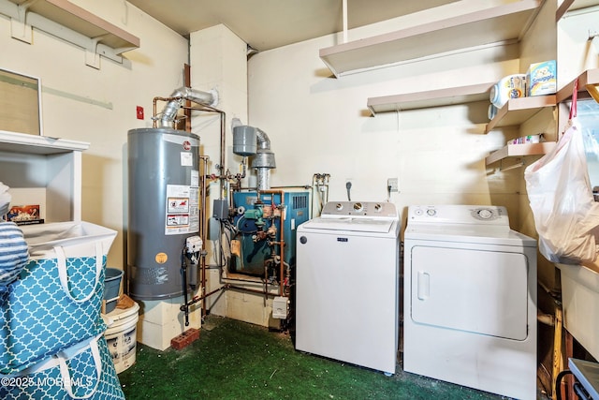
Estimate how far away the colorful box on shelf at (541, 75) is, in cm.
144.9
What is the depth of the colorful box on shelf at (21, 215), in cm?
166.7
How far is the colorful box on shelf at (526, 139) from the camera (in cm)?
154.8
